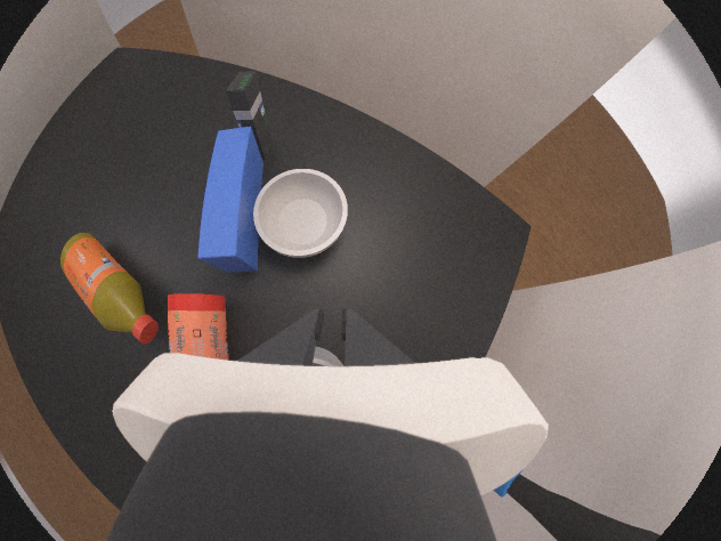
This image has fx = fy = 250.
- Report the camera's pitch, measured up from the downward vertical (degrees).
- 13°.
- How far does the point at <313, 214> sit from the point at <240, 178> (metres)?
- 0.09 metres.
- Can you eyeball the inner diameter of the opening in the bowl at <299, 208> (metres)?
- 0.08 metres.
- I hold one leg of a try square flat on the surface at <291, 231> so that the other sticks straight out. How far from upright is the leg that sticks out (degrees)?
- 0°.
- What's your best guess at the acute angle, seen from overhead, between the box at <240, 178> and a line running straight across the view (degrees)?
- 86°.
